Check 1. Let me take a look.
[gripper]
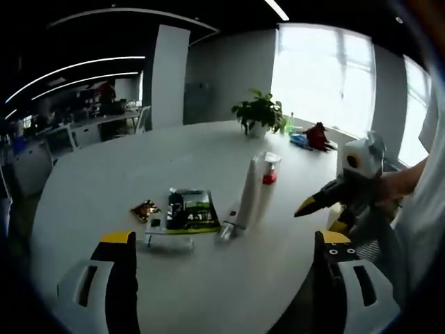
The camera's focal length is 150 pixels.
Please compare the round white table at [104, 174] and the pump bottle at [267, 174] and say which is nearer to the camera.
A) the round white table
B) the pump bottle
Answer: B
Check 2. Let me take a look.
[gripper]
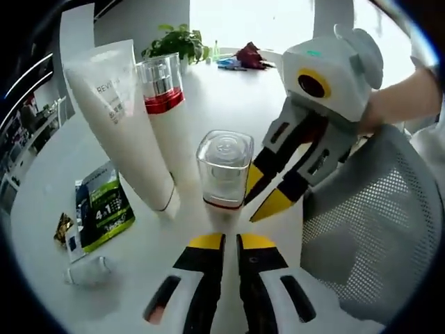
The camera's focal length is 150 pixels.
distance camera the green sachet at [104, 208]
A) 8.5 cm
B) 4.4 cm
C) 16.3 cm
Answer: C
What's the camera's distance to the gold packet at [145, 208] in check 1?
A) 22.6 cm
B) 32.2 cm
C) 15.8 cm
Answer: B
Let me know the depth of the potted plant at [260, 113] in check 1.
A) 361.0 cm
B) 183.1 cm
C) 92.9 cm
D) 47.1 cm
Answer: C
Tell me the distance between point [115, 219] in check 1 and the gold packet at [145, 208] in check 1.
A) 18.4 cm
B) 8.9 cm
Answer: B
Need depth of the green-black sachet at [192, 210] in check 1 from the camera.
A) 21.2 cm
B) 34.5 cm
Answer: B
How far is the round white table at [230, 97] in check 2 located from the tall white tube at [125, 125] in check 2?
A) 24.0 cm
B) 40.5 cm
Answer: B
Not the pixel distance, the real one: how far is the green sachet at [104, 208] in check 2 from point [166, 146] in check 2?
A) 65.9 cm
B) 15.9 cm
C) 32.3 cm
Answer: B
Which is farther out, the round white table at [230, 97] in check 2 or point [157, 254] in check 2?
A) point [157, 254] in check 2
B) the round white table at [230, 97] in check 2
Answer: B
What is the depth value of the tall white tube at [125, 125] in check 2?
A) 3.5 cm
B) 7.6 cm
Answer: B
